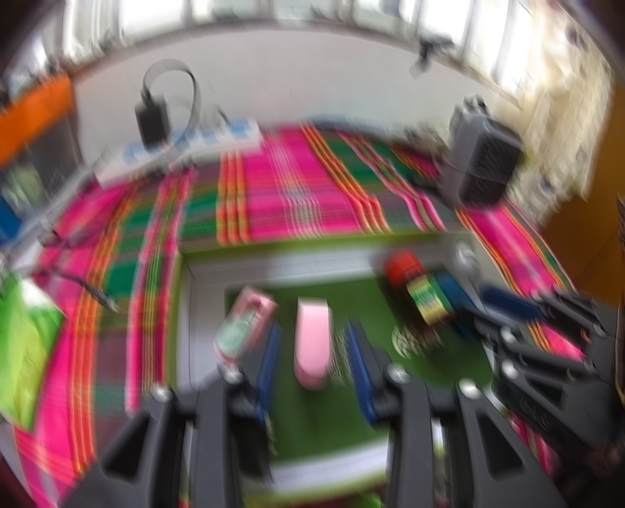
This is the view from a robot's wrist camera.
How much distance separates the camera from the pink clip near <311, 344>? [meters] 0.122 meters
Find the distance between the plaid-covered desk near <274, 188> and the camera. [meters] 0.245 meters
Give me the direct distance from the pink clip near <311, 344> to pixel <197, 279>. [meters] 0.099 meters
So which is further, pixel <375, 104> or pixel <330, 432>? pixel <375, 104>
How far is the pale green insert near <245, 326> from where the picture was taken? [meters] 0.125 meters
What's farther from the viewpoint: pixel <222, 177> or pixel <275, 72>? pixel <275, 72>
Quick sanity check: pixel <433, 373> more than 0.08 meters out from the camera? yep
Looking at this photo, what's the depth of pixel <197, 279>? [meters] 0.164 meters
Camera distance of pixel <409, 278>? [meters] 0.153 meters
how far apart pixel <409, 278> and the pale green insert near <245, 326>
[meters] 0.109 meters
